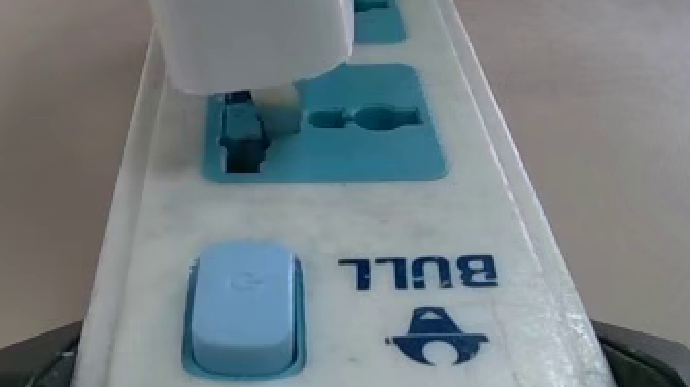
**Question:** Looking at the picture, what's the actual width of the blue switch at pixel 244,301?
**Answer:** 1.2 cm

